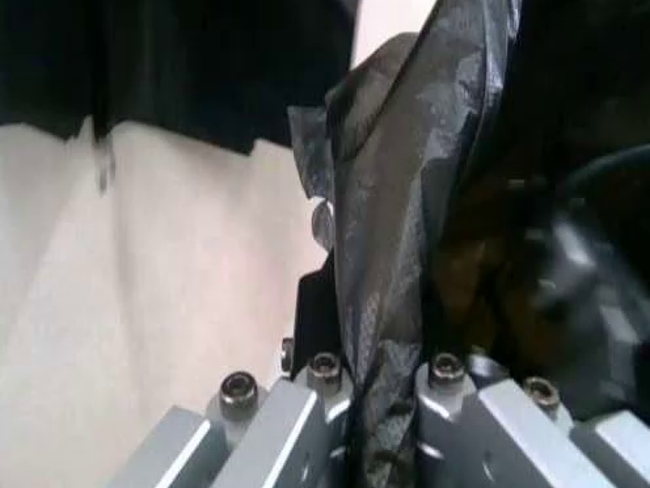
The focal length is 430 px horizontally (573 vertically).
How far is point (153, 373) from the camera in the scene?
43.4cm

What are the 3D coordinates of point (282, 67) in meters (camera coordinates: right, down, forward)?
(-0.033, -0.102, 0.333)

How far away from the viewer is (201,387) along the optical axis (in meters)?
0.470

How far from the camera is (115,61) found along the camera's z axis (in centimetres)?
31.0

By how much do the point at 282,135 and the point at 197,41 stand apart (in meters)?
0.084

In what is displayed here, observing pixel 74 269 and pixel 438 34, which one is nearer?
pixel 438 34

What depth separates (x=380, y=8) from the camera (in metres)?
0.433

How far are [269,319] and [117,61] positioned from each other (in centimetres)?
25.9

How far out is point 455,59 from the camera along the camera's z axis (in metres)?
0.096

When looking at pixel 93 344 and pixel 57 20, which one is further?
pixel 93 344

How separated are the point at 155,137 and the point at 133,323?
0.138 m

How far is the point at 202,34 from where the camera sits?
326 mm

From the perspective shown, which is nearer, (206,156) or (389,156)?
(389,156)

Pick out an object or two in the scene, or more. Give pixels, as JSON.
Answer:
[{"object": "garbage bag film", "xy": [397, 273]}]

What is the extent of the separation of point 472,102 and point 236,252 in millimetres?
369

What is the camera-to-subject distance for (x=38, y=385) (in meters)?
0.376

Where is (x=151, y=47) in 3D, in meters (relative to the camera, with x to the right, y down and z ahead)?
(-0.130, -0.109, 0.319)

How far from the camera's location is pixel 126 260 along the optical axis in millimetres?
385
